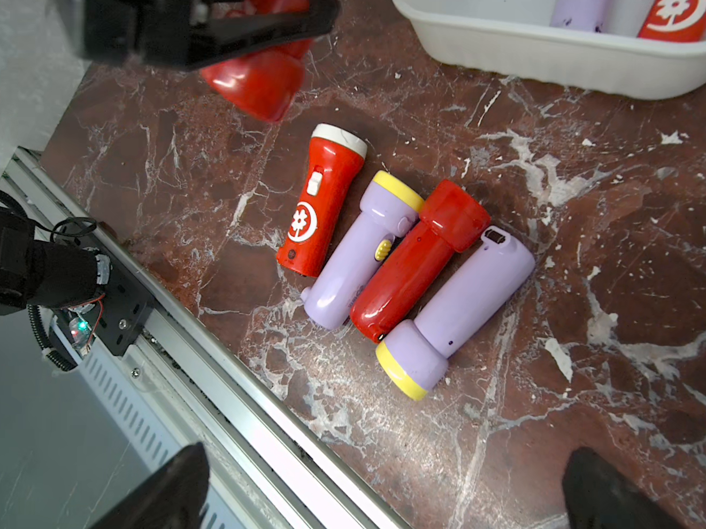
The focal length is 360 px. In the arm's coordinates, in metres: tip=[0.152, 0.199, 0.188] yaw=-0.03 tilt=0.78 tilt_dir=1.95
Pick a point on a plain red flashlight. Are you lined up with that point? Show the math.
Plain red flashlight: pixel (259, 83)
Going straight down, the gripper lands at: (478, 393)
Error right in the picture ≈ -0.073 m
Error up in the picture ≈ 0.142 m
Picture right, in the arm's axes = (cos(yaw), sin(yaw)) = (cos(-0.03), sin(-0.03)) = (1.000, -0.030)
Picture up, in the arm's axes = (-sin(yaw), cos(yaw)) = (0.030, 1.000)
Move = error right × picture right + error up × picture up = -0.073 × (1.000, -0.030) + 0.142 × (0.030, 1.000) = (-0.069, 0.144) m
Goal = tip + move = (0.152, 0.199) + (-0.069, 0.144) = (0.083, 0.343) m
Distance to move = √((-0.069)² + 0.144²) = 0.160 m
Lined up (within 0.02 m)? 0.160 ≥ 0.02, so no
